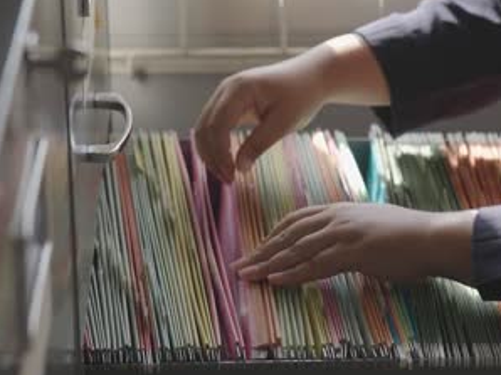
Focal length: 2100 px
Distance (the spot at 463,268, the drawer handle at pixel 32,246) = 0.52 meters.
depth at the spot at 390,259 = 1.66 meters.
far object the drawer handle at pixel 32,246 vs the spot at 357,316 = The spot at 357,316.
